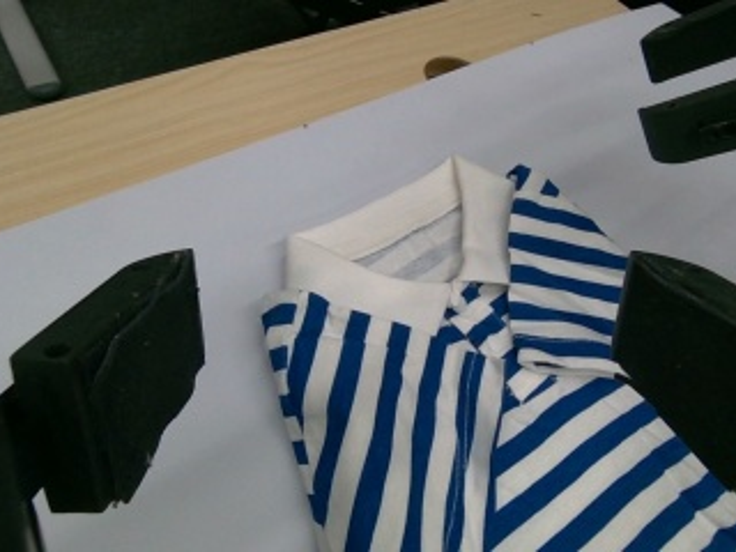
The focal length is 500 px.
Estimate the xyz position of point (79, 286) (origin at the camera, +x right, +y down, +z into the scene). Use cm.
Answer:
(-12.6, 0.5, 21.9)

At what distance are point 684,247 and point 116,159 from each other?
332 mm

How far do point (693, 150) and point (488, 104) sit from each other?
0.172 meters

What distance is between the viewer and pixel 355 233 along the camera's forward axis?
0.248 metres

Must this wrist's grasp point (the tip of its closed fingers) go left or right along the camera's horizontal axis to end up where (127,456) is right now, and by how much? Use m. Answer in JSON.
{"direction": "left", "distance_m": 0.046}

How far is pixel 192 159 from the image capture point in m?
0.293

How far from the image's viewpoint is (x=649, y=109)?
178mm

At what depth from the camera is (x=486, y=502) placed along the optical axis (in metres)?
0.192

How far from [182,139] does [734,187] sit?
35.9 cm

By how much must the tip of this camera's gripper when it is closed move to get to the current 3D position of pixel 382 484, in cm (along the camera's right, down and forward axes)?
(-0.7, 7.1, 6.2)

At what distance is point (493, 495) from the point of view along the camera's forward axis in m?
0.197

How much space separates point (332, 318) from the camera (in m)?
0.208

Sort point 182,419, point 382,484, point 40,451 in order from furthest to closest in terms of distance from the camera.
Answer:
point 182,419 → point 382,484 → point 40,451

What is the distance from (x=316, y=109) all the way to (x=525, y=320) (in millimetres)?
198

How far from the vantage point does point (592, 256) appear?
251 millimetres

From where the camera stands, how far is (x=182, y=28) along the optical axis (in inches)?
51.38

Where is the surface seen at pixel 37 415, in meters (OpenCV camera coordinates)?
(-0.042, 0.018, 0.063)

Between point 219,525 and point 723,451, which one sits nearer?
point 723,451

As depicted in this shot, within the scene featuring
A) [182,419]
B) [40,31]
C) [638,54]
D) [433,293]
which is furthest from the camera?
[40,31]

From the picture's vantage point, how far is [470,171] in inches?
10.78

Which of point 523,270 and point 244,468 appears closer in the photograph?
point 244,468

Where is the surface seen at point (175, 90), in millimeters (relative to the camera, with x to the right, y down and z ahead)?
(-123, -119, 321)

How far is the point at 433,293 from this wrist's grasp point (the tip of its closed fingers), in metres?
0.124

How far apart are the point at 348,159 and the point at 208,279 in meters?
0.106

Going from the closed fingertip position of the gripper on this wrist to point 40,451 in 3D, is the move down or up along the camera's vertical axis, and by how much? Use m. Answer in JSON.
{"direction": "down", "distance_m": 0.021}

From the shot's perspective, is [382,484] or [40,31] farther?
[40,31]

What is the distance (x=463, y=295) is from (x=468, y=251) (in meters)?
0.024
